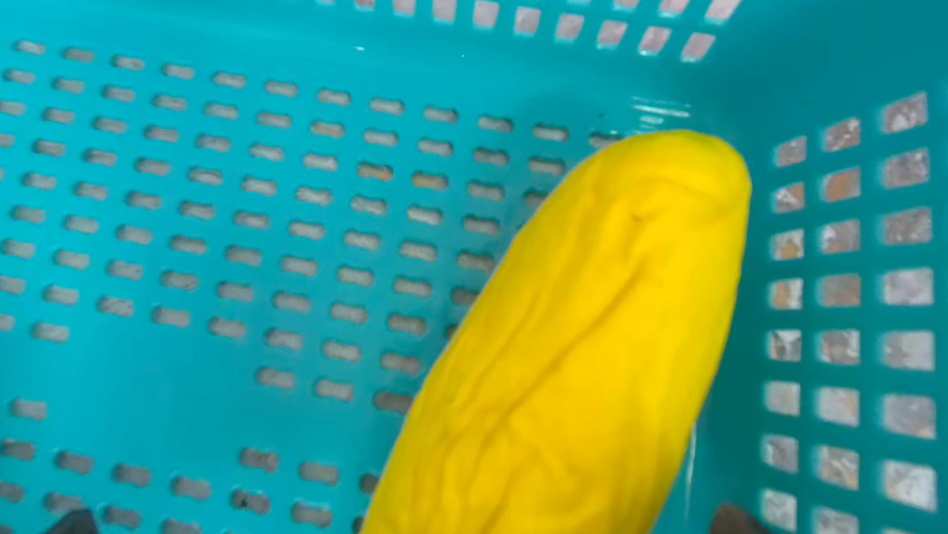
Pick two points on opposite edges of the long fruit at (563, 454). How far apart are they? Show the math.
True span ≈ 4.7 cm
Edge pixels: (423, 386), (665, 503)
Span in the image = √((665 − 423)² + (503 − 386)²) = 269 px
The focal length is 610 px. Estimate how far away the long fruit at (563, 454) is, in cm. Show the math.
Depth = focal length × true span ÷ span in the image = 610 × 4.7 ÷ 269 = 10.7 cm
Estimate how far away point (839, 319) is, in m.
0.12
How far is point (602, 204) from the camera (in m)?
0.12
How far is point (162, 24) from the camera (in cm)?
17.9
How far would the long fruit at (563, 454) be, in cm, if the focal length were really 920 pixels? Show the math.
Depth = focal length × true span ÷ span in the image = 920 × 4.7 ÷ 269 = 16.1 cm
